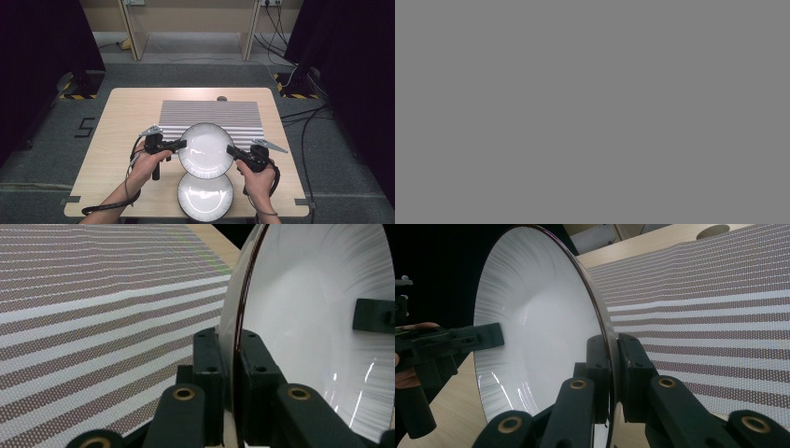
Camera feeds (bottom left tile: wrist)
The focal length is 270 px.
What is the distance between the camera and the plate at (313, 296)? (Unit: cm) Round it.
18

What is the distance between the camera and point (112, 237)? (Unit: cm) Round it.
37

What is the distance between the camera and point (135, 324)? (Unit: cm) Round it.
28

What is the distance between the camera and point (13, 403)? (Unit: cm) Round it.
18

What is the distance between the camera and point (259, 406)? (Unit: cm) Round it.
8

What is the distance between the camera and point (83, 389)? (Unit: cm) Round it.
21

